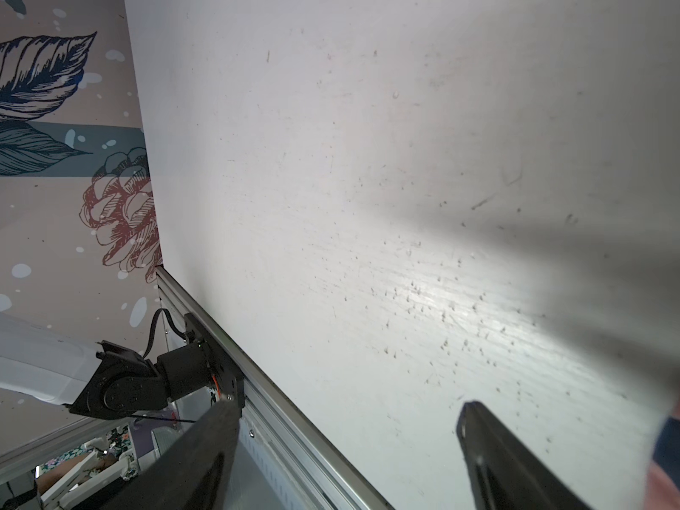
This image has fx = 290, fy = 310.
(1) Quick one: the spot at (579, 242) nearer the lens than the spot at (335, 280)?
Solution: yep
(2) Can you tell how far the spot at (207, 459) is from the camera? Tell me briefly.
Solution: It's roughly 78 millimeters from the lens.
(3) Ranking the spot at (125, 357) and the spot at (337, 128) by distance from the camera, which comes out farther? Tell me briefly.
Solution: My answer is the spot at (125, 357).
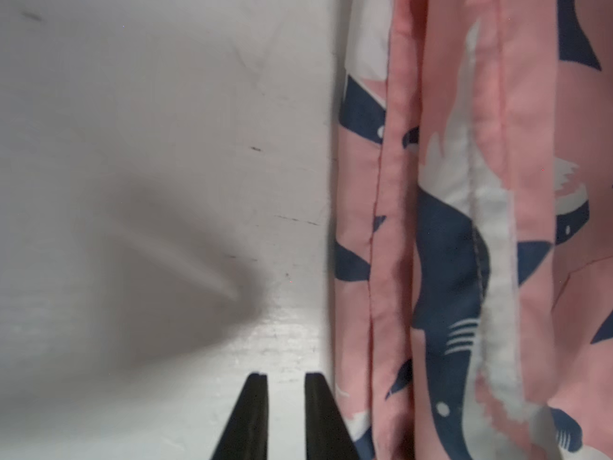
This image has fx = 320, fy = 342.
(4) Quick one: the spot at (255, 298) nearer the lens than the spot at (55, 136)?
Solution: nope
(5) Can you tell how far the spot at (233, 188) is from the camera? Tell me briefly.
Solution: It's roughly 98 millimeters from the lens.
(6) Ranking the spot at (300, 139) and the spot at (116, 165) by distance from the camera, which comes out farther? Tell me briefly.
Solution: My answer is the spot at (300, 139).
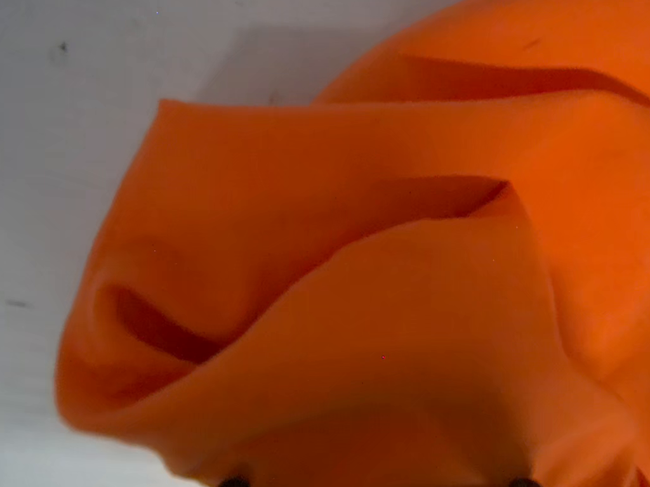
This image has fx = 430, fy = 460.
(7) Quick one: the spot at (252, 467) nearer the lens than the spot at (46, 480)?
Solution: yep
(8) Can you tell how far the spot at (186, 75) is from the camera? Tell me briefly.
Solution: It's roughly 96 millimeters from the lens.
